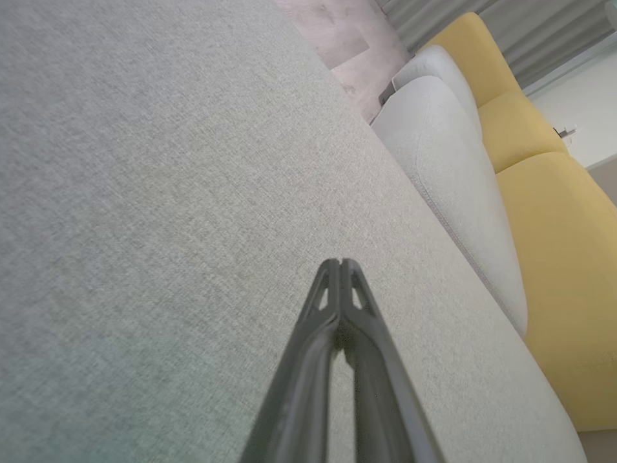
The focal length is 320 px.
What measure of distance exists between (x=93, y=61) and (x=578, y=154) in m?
2.274

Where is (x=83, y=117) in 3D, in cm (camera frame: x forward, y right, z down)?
(14.7, -9.9, -5.0)

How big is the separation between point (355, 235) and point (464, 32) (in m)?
2.941

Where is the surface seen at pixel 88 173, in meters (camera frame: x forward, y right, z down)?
(0.137, -0.090, -0.024)

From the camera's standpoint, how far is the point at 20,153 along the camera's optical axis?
125mm

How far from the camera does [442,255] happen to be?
0.361m

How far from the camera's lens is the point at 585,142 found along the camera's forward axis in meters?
1.704

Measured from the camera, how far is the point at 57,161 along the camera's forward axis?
0.132 metres

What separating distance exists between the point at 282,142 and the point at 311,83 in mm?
121

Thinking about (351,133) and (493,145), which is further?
(493,145)

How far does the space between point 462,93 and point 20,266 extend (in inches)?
84.05

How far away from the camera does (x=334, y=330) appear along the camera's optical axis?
0.245ft

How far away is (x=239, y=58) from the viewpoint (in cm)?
25.0

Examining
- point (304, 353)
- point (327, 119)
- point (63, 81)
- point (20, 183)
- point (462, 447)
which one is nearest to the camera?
point (304, 353)

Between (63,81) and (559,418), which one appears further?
(559,418)

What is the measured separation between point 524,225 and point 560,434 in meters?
0.870

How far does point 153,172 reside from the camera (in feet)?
0.512

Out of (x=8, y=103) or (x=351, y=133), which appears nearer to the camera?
(x=8, y=103)

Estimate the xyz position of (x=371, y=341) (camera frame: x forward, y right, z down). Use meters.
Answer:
(0.069, 0.014, 0.025)

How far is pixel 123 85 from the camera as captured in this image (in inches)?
6.62

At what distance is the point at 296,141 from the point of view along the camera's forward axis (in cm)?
24.6

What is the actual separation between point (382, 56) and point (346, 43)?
2.018 ft

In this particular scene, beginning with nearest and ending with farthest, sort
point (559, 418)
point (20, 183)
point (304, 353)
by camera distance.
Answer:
point (304, 353)
point (20, 183)
point (559, 418)
